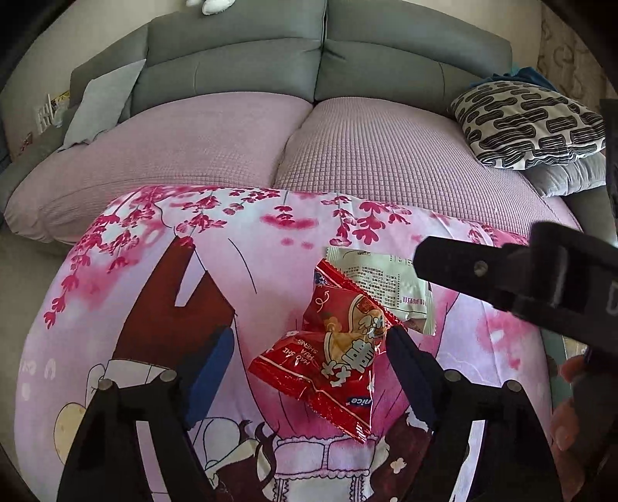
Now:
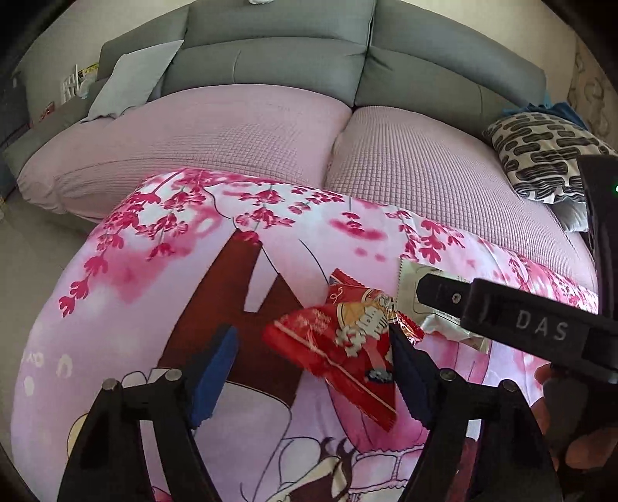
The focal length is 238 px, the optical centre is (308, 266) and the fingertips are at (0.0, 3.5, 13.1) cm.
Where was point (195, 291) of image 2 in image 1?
[139, 294]
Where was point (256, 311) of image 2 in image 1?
[184, 305]
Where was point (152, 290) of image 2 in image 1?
[110, 298]
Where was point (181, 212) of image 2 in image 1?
[134, 228]
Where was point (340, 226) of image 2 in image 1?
[271, 220]
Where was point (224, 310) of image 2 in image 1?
[160, 307]
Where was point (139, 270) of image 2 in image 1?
[101, 282]
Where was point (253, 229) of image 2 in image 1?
[189, 234]
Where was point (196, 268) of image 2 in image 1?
[142, 275]
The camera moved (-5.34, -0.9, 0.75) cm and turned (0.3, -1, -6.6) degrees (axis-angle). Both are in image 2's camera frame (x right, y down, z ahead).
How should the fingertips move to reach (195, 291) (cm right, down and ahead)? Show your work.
In image 1: (139, 294)
Lens distortion: too large to triangulate
Estimated depth ≈ 14.3 cm
Right of the camera ≈ -7.4 cm
Down from the camera ≈ 1.7 cm
Offset = (right, down, depth) − fingertips = (-7.4, 1.7, 14.3) − (0.0, 3.5, 13.1) = (-7.4, -1.8, 1.2) cm
Between the fingers? no
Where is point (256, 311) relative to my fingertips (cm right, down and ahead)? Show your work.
In image 1: (184, 305)
Lens distortion: too large to triangulate
Estimated depth ≈ 14.0 cm
Right of the camera ≈ -3.1 cm
Down from the camera ≈ 2.8 cm
Offset = (right, down, depth) − fingertips = (-3.1, 2.8, 14.0) − (0.0, 3.5, 13.1) = (-3.1, -0.7, 0.9) cm
Between the fingers? maybe
